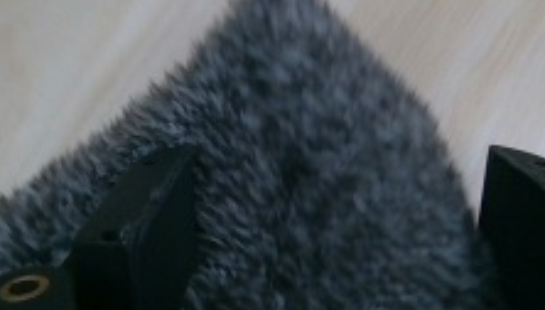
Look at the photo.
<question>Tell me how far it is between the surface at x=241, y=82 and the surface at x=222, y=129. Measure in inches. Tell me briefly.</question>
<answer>The distance of the surface at x=241, y=82 from the surface at x=222, y=129 is about 0.4 in.</answer>
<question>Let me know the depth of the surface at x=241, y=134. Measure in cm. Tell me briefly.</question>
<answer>The surface at x=241, y=134 sits 9.3 cm from the camera.</answer>
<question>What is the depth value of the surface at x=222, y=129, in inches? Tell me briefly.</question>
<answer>The distance from the camera to the surface at x=222, y=129 is 3.7 in.</answer>
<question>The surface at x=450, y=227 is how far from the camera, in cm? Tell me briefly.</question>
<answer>The surface at x=450, y=227 sits 9.1 cm from the camera.</answer>
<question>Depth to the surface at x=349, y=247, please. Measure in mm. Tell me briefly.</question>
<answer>The camera sees the surface at x=349, y=247 at a depth of 87 mm.</answer>
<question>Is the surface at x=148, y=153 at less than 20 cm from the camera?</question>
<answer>Yes.</answer>
